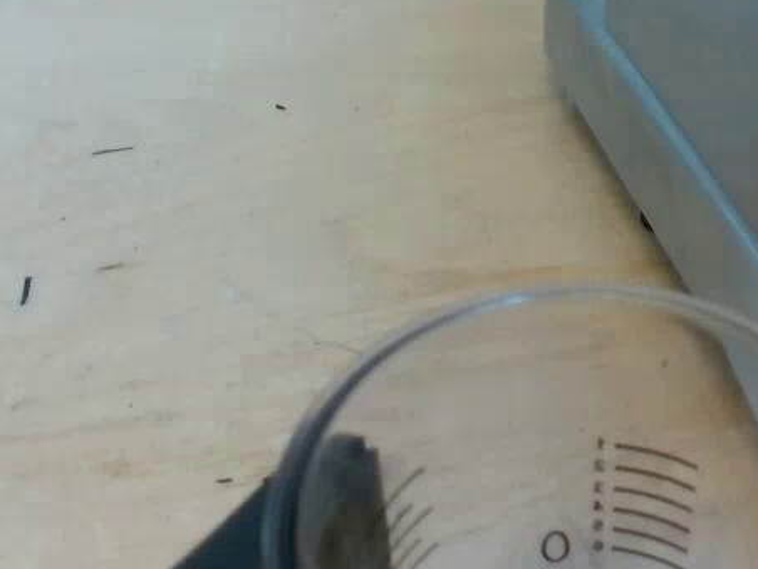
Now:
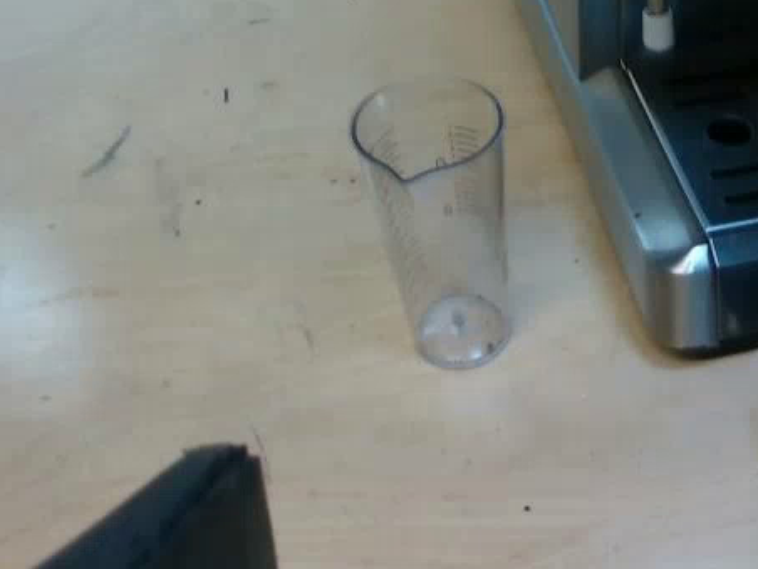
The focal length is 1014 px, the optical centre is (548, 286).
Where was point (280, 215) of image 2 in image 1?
out of view
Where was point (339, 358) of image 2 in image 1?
out of view
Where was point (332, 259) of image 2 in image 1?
out of view
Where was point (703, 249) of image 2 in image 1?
out of view
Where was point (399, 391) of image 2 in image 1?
out of view
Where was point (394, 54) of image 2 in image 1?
[357, 206]
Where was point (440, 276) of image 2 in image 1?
out of view
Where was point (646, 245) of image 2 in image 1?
out of view
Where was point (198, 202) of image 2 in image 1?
out of view
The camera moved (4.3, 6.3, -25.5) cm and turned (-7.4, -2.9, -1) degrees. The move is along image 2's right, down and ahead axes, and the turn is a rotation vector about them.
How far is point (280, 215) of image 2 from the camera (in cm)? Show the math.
In image 1: out of view, so can't triangulate
Depth by eye ~ 47.2 cm
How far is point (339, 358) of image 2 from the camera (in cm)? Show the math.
In image 1: out of view, so can't triangulate
Depth by eye ~ 41.4 cm
